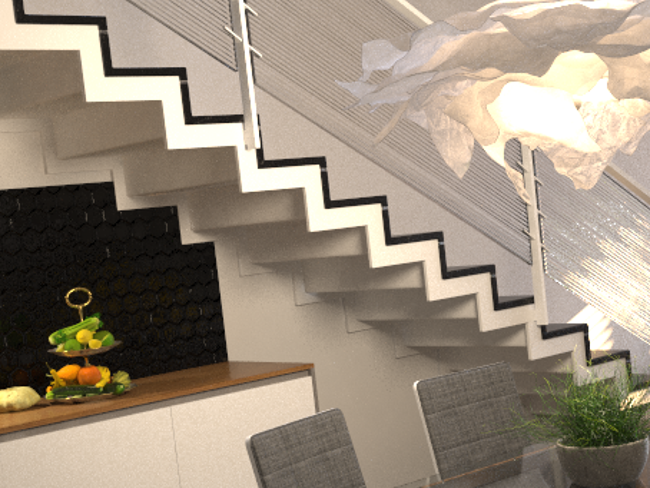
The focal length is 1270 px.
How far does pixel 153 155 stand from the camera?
16.8 feet

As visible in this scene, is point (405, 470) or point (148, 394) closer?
point (148, 394)

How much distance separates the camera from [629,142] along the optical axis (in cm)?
333

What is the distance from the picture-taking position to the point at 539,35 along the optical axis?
2820 mm

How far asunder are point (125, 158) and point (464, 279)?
150 cm

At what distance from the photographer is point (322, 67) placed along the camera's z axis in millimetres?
4818

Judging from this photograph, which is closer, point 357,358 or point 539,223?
point 539,223

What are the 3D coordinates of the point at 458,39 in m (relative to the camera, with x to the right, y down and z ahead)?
(0.34, -0.51, 3.21)

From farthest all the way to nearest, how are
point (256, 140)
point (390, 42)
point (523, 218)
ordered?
1. point (523, 218)
2. point (256, 140)
3. point (390, 42)

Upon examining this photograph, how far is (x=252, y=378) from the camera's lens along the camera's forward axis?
195 inches

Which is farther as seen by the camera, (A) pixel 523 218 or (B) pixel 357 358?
(B) pixel 357 358

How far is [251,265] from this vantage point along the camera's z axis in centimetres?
570

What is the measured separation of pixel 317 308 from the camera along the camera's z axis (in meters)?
5.96

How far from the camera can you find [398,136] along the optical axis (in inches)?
199

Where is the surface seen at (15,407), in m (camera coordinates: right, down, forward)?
(-1.13, 0.59, 4.62)

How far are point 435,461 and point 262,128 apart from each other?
230 cm

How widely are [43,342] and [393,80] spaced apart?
2353 millimetres

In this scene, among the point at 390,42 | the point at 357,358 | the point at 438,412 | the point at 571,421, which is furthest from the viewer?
the point at 357,358

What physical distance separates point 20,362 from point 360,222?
1.43 m

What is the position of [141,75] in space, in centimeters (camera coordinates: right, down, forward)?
(-62, -57, 436)

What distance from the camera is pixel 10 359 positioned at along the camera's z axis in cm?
494

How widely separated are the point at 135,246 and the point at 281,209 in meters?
0.71

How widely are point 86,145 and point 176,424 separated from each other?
113 centimetres
